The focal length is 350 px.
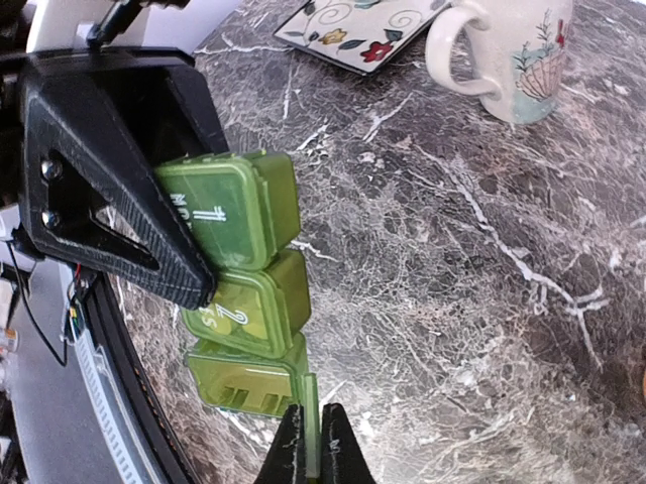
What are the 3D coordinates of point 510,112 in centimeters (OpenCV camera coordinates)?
(15.8, -10.5, 23.5)

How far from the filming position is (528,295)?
8.05 inches

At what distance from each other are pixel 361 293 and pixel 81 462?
467 mm

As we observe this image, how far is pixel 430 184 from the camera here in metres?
0.267

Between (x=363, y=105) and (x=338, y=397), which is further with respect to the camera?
(x=363, y=105)

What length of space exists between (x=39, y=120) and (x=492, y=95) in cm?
28.0

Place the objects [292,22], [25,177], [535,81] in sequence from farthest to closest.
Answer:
[292,22] > [535,81] > [25,177]

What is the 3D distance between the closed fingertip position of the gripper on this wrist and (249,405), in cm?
2.7

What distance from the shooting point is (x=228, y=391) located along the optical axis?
111 mm

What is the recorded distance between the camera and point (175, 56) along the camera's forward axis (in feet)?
0.407

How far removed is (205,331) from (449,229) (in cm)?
20.1

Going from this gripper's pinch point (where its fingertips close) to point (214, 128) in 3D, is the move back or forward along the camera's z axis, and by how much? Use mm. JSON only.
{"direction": "forward", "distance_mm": 22}

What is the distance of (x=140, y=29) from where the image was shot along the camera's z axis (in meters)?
0.116

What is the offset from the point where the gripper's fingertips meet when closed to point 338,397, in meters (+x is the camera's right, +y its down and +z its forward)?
(0.018, 0.065, 0.149)

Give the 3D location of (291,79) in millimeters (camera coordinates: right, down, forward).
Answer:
(-28, -202, 395)

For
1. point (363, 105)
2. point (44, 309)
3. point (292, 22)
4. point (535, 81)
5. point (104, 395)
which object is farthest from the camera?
point (44, 309)

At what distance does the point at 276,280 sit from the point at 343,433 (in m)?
0.042

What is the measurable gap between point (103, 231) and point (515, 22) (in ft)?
0.766

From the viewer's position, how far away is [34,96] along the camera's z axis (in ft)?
0.224

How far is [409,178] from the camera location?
277mm

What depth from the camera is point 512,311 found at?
0.680 ft

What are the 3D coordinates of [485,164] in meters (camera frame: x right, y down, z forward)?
(0.137, -0.062, 0.249)

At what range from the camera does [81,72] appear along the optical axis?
8.1cm

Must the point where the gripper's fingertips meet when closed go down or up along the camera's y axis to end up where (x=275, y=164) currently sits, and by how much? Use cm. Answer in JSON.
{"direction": "up", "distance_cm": 7.1}

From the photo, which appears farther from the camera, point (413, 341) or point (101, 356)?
point (101, 356)

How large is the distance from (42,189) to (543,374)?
0.908 feet

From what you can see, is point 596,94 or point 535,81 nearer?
point 535,81
